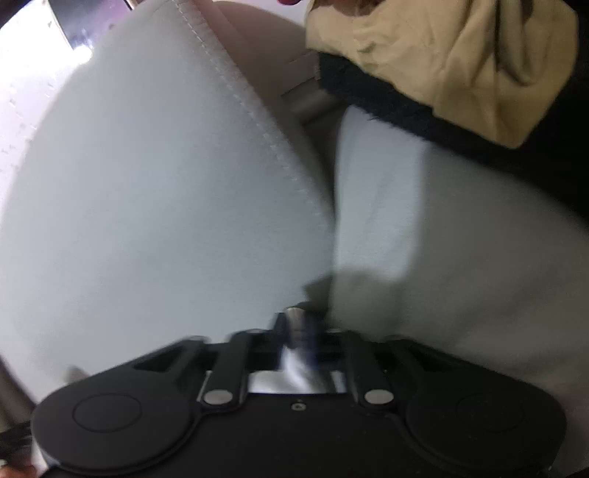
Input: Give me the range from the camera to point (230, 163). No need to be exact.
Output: 6 inches
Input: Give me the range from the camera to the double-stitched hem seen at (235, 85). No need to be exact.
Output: 6 inches
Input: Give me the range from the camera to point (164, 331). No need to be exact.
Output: 8 inches
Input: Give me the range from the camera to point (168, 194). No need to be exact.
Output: 7 inches
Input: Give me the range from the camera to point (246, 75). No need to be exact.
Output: 6 inches
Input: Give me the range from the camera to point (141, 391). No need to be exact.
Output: 2 inches
